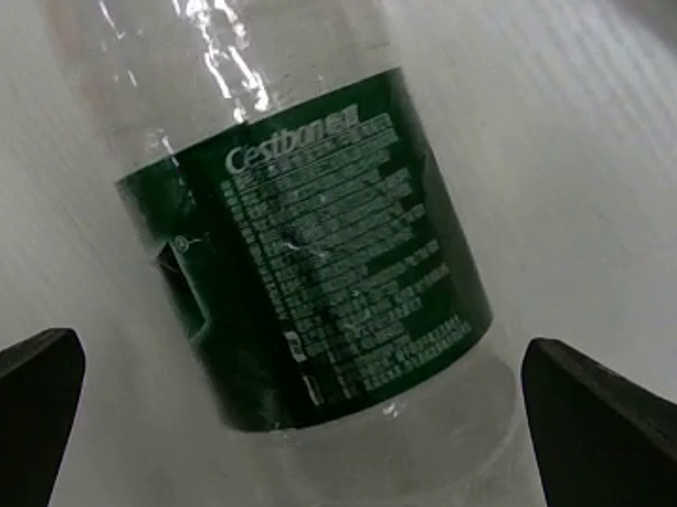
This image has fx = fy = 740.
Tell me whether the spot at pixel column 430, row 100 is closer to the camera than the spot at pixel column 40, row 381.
No.
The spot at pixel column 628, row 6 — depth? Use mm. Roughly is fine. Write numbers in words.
One hundred seventy millimetres.
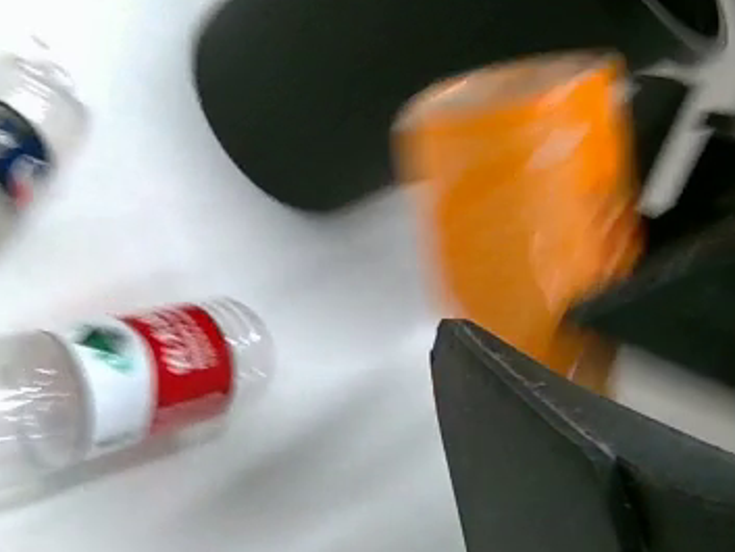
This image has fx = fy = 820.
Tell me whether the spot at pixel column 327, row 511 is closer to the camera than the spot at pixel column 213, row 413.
No.
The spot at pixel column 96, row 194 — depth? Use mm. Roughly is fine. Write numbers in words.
Four hundred fifty-six millimetres.
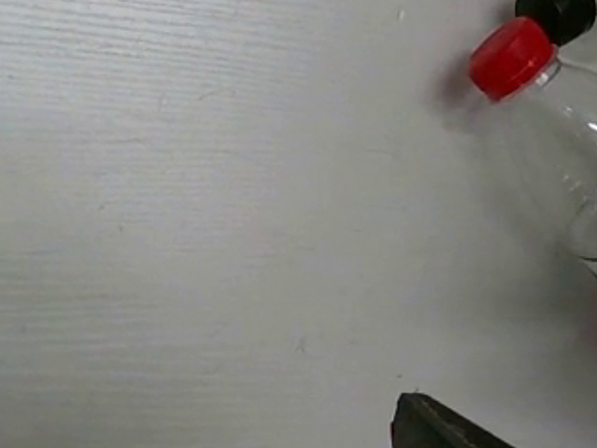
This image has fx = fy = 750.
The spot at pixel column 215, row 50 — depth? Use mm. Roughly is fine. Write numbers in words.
Three hundred twelve millimetres.
